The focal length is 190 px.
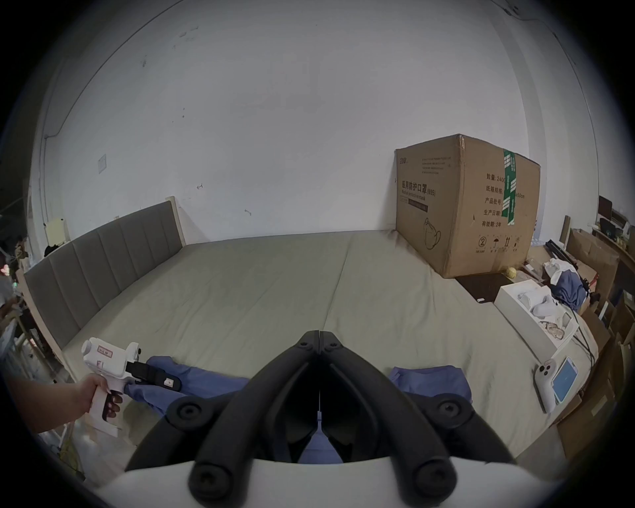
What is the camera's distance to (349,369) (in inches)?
2.73

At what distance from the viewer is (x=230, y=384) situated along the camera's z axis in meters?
0.279

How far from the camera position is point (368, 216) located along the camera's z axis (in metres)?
1.107

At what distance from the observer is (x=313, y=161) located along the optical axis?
991mm

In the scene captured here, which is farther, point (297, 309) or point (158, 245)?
point (158, 245)

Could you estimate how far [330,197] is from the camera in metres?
1.073

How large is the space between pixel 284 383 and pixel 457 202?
64.9 centimetres

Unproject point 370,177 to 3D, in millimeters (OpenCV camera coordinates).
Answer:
(312, -451, 1012)

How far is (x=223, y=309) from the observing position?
50.6 centimetres

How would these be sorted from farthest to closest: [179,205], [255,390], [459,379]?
[179,205]
[459,379]
[255,390]

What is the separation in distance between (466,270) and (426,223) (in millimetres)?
258

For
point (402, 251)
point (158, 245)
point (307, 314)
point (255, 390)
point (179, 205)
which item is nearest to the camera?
point (255, 390)

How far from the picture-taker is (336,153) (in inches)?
38.04

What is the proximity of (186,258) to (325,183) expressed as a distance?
938 mm

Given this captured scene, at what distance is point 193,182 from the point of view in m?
1.038

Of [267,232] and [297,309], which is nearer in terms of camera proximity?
[297,309]

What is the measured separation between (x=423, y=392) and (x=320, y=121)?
3.930ft

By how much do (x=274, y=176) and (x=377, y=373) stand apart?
112.4 centimetres

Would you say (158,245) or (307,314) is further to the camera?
(158,245)

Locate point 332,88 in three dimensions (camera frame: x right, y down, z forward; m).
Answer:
(0.086, -0.945, 0.794)

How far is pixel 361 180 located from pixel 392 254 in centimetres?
50.0

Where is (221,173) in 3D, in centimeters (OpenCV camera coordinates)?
(-60.3, -51.0, 101.9)

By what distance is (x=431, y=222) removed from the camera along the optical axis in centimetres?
65.6
